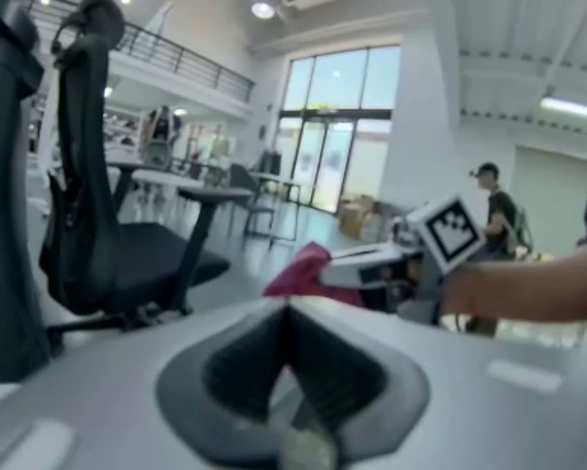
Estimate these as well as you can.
the pink towel at 307,273/the point at 493,158 farther from lens:
the point at 493,158
the point at 187,88 depth estimate:
4.4 meters
Euclidean distance the point at 402,65 to the pink towel at 307,273:
5.1 meters
deeper object, the point at 109,219 vs the point at 372,191:
the point at 372,191
depth of the point at 293,109:
5.3 meters
range the point at 493,158 to the point at 263,261:
4.1 meters
the point at 402,65 camera distance:
3.5 meters
estimated depth of the point at 263,261:
2.3 meters
